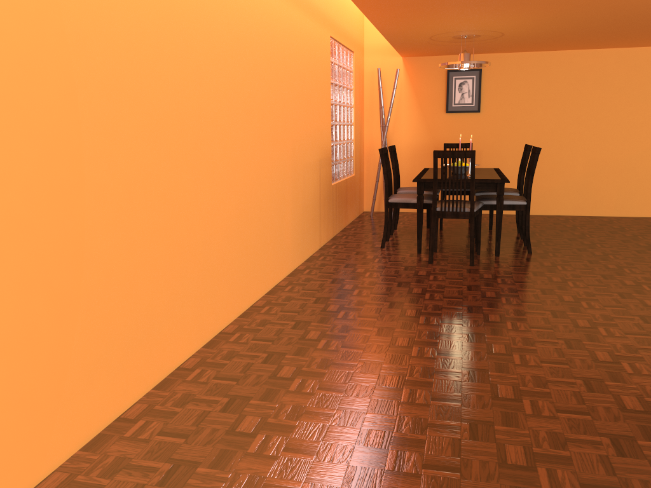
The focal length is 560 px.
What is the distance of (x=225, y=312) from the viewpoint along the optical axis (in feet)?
9.10

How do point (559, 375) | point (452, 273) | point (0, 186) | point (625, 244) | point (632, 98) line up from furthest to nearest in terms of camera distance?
point (632, 98) > point (625, 244) > point (452, 273) > point (559, 375) > point (0, 186)

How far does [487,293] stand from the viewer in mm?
3278

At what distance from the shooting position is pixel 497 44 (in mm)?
5297

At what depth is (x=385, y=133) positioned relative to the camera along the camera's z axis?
6073mm

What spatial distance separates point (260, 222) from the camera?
10.6 ft

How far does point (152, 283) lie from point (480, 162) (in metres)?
4.85

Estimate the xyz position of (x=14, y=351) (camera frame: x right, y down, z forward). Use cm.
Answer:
(-80, 28, 146)

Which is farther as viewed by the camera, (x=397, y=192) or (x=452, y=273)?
(x=397, y=192)

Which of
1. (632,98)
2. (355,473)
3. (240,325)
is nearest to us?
(355,473)

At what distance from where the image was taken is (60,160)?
1.60m

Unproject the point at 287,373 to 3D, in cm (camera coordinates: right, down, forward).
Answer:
(-15, 52, 225)

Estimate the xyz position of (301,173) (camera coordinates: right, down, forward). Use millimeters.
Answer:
(-173, -497, 3985)

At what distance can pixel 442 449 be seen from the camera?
66.9 inches

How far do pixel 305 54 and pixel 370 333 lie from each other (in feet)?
7.35

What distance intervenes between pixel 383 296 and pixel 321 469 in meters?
1.72

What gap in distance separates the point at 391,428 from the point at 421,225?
2.64m

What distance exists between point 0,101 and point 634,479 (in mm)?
1931

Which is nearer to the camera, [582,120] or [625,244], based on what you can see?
[625,244]

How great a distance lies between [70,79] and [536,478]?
5.69 feet

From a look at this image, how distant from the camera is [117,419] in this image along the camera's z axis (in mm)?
1901

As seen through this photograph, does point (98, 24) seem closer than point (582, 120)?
Yes

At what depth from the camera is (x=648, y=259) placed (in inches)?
160
